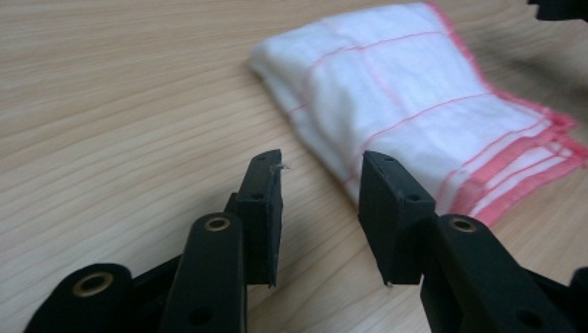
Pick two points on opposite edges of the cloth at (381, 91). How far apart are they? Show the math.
True size: about 13.7 cm
Edge pixels: (304, 27), (513, 202)
Size in the image = sqrt((513 - 304)^2 + (202 - 27)^2) = 273 px
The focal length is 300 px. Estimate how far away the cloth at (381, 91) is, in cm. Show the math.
Distance from the camera = focal length * true size / size in the image = 300 * 13.7 / 273 = 15.1 cm
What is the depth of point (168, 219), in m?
0.116
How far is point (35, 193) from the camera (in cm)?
11.0
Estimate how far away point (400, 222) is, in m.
0.072
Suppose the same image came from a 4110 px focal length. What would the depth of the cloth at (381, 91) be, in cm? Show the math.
Distance from the camera = focal length * true size / size in the image = 4110 * 13.7 / 273 = 206.3 cm
